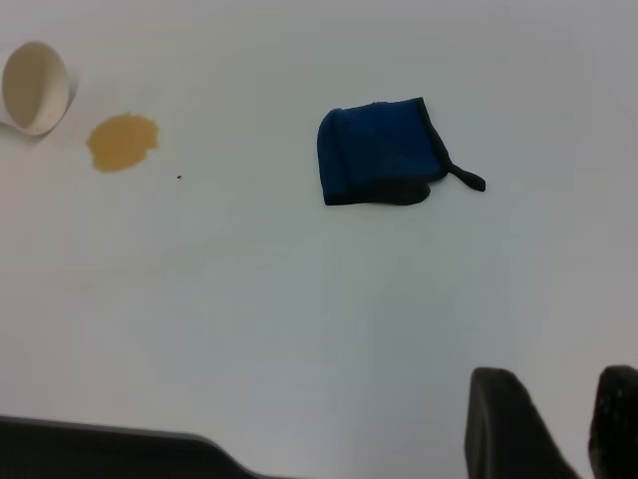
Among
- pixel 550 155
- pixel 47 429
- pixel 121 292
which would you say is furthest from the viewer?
pixel 550 155

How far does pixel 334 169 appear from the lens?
0.595 metres

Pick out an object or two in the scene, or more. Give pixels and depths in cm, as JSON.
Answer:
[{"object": "blue rag", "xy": [384, 153], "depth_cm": 59.6}, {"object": "tea stain", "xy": [124, 143], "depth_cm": 62.2}]

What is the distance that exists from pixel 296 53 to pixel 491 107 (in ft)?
0.740

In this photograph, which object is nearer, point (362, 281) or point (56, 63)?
point (362, 281)

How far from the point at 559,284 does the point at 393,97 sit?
26.4 cm

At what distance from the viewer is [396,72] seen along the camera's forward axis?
0.676 metres

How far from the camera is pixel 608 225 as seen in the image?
0.567 metres

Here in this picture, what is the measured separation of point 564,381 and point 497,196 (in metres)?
0.186

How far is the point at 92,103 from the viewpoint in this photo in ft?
2.136

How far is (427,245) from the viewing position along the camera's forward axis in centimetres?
55.4

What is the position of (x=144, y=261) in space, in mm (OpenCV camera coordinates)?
(-152, 16, 546)

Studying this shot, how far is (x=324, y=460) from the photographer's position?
1.489 ft

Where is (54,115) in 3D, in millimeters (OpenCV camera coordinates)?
(-271, -135, 640)

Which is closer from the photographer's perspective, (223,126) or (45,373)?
(45,373)

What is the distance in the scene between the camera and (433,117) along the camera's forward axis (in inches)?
25.19

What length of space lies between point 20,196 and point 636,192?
1.936ft

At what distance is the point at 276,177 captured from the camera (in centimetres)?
59.8
